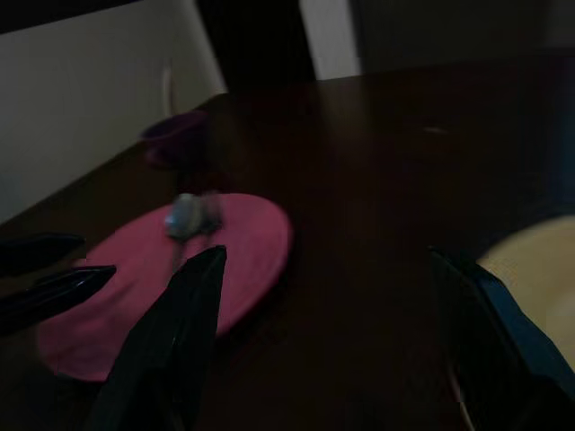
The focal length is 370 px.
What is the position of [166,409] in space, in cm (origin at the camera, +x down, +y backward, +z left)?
(3.8, -6.9, 2.3)

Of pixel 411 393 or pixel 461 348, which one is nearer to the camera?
pixel 461 348

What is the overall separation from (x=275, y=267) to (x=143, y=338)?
197 millimetres

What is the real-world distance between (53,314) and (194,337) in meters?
0.22

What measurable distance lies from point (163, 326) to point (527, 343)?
0.231 feet

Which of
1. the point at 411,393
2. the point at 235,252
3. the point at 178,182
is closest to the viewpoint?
the point at 411,393

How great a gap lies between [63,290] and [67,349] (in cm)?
4.0

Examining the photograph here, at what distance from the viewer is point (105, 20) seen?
34.32 inches

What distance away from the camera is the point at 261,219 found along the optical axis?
1.076 feet

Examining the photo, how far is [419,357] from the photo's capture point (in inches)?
7.67

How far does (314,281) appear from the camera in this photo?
0.862 ft

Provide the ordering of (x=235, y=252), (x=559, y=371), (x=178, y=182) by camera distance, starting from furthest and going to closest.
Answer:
1. (x=178, y=182)
2. (x=235, y=252)
3. (x=559, y=371)

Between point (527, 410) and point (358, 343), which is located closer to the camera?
point (527, 410)

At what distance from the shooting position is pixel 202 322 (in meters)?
0.08

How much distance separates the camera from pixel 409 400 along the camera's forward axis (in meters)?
0.18

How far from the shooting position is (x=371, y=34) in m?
0.97

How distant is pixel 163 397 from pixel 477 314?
65mm

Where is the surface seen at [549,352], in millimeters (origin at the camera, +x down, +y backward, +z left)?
(27, -69, -50)

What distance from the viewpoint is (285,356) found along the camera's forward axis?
0.22 metres

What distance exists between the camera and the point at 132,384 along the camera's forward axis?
6.5 cm

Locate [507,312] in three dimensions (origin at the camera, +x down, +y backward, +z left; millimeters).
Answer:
(20, -73, -44)

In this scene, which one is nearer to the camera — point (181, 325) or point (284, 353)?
point (181, 325)

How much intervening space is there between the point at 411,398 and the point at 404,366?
0.057 ft
